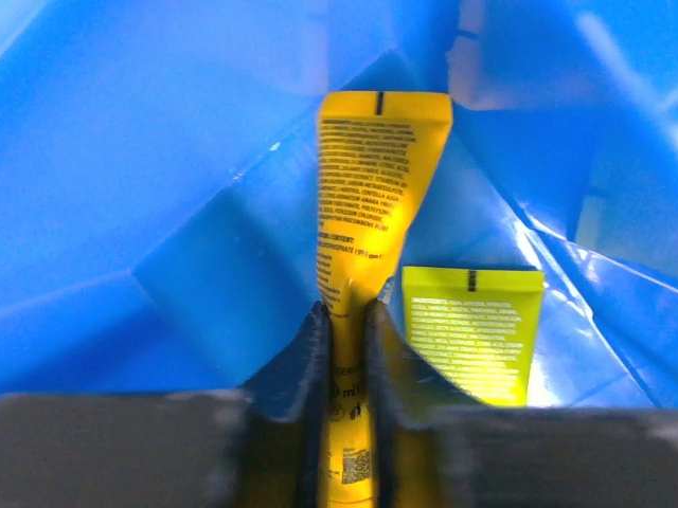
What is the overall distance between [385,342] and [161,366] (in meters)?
0.093

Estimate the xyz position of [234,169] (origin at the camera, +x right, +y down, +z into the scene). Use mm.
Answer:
(-34, -28, 152)

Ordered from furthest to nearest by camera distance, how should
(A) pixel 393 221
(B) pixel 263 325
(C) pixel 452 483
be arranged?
(B) pixel 263 325 → (A) pixel 393 221 → (C) pixel 452 483

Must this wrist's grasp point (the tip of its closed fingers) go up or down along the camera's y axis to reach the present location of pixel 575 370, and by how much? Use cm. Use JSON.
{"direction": "down", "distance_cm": 2.1}

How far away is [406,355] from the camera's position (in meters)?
0.099

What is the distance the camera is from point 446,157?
149 millimetres

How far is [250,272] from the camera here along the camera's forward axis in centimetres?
16.8

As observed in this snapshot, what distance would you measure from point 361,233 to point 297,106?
0.045 m

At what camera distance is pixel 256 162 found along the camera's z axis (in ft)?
0.518

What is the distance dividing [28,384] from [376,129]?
0.115m

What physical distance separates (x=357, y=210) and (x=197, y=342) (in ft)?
0.294

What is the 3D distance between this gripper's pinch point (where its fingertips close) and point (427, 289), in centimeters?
2.7

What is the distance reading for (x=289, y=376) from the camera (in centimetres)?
8.7

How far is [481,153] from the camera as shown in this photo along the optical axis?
0.476ft

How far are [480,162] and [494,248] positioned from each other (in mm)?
29

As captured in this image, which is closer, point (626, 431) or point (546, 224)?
point (626, 431)

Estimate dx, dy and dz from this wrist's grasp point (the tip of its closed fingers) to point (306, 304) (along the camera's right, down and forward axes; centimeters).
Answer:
(-1.6, -0.1, 1.8)

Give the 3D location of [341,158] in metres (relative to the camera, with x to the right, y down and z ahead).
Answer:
(0.001, -0.027, 0.131)

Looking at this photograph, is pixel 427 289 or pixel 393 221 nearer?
pixel 393 221

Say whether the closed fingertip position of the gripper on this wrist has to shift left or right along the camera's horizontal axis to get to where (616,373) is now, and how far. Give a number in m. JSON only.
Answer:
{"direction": "right", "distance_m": 0.090}

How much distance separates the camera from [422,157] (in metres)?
0.127

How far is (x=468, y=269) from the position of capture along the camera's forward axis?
0.149 metres

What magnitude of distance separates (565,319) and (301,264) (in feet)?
0.302

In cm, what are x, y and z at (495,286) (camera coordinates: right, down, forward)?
(5.1, 1.0, 14.7)

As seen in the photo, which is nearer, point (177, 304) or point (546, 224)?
point (546, 224)

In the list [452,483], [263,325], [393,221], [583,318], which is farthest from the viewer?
[263,325]

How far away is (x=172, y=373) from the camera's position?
164mm
